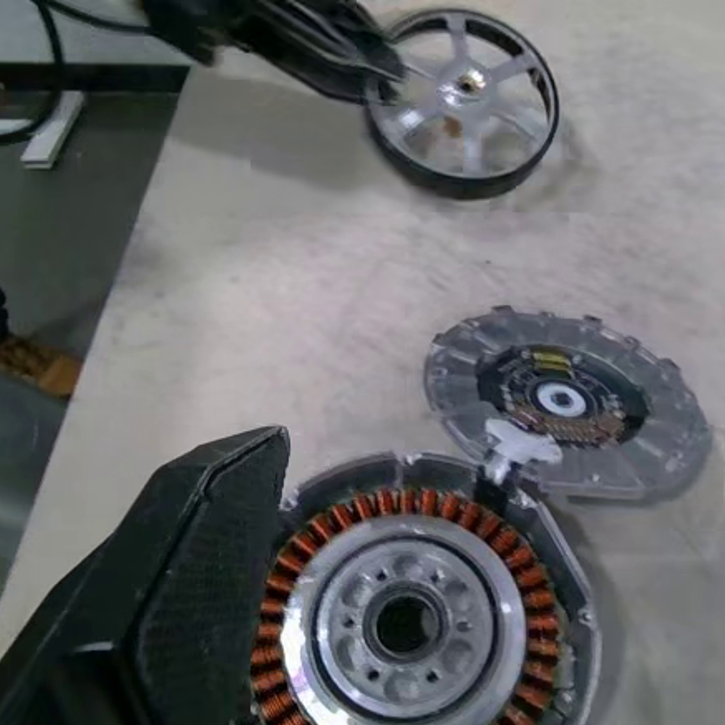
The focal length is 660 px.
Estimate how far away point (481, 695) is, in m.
0.153
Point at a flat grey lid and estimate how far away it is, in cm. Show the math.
Position in the image: (564, 400)
Opposite edges: (432, 343), (703, 460)
Span in the image = √((703 - 432)² + (460 - 343)²) = 295 px
Physical span ≈ 9.9 cm
Depth = focal length × physical span / span in the image = 660 × 9.9 / 295 = 22.1 cm
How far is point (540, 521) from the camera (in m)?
0.177
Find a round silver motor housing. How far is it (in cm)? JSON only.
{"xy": [410, 621], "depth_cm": 16.3}
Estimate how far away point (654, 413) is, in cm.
21.8
